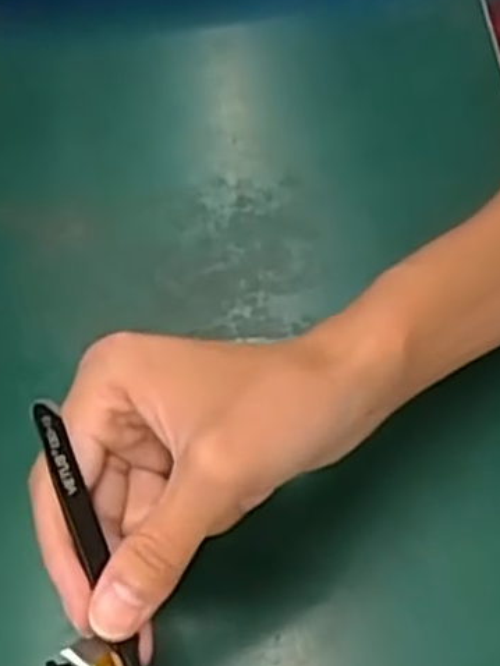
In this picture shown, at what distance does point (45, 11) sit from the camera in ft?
1.95

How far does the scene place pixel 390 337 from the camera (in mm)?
345

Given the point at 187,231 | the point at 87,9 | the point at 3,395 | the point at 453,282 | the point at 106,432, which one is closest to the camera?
the point at 106,432

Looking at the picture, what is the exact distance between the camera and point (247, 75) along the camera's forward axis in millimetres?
547

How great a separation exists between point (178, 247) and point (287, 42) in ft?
0.53

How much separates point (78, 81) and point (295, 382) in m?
0.31

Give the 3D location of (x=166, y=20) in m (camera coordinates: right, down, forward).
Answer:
(-0.051, -0.193, 0.596)

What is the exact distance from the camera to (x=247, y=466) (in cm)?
30.5

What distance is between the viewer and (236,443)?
305mm

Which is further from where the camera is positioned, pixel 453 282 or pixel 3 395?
pixel 3 395

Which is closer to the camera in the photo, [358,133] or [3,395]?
[3,395]

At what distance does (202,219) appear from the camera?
19.27 inches

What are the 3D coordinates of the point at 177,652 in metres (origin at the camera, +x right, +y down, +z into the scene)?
(-0.030, 0.131, 0.388)

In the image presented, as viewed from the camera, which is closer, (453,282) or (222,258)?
(453,282)

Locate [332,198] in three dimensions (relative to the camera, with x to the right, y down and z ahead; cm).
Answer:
(4.3, -7.0, 49.7)

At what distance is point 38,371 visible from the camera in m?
0.44

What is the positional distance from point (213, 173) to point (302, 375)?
0.21 m

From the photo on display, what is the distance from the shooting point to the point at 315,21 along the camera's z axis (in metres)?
0.57

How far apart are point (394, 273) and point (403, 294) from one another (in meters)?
0.01

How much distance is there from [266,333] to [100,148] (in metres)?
0.16

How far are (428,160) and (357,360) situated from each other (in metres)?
0.20

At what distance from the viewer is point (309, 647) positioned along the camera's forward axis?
1.210ft

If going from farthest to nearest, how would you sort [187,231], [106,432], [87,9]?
[87,9] → [187,231] → [106,432]
